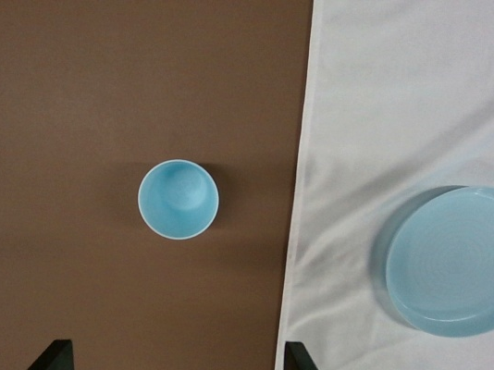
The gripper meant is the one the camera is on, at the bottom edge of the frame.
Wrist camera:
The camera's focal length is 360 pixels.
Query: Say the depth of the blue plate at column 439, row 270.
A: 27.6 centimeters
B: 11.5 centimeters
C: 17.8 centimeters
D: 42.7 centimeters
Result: D
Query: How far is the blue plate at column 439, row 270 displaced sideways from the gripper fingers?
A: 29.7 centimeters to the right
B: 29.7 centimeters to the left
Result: A
